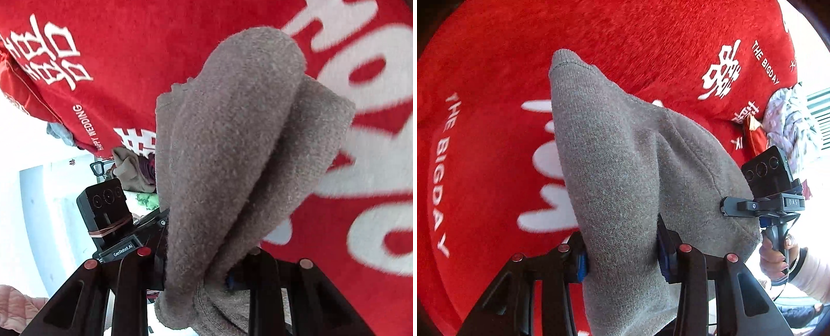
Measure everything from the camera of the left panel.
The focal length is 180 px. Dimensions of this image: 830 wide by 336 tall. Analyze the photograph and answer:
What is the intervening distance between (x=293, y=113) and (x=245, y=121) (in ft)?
0.09

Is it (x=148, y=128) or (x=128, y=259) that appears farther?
(x=148, y=128)

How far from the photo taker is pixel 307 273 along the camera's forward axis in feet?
0.20

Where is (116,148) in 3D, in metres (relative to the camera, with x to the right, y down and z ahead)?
(-0.477, -0.104, 0.869)

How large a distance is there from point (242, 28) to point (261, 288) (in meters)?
0.28

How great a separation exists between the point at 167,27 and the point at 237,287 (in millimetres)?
287

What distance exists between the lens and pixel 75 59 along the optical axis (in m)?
0.24

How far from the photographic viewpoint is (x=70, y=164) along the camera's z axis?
235.6 centimetres

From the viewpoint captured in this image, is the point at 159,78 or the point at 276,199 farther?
the point at 159,78

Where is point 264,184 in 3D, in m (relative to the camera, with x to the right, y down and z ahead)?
(0.026, 0.007, 0.078)

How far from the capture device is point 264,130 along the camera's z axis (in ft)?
0.23

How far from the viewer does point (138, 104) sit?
16.59 inches

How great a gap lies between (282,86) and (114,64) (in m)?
0.33

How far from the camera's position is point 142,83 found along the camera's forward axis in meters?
0.32

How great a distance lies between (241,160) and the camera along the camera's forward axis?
0.234 feet

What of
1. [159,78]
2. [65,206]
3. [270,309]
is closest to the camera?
[270,309]

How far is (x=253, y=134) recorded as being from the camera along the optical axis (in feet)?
0.23

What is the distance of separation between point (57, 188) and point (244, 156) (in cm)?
330.8

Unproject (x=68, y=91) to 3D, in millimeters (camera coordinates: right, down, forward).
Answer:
(-370, -210, 345)

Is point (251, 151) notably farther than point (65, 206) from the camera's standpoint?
No

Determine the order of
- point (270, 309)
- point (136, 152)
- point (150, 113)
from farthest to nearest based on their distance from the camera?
point (136, 152), point (150, 113), point (270, 309)

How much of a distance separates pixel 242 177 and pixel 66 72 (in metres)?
0.44

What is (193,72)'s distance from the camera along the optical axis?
0.30 metres
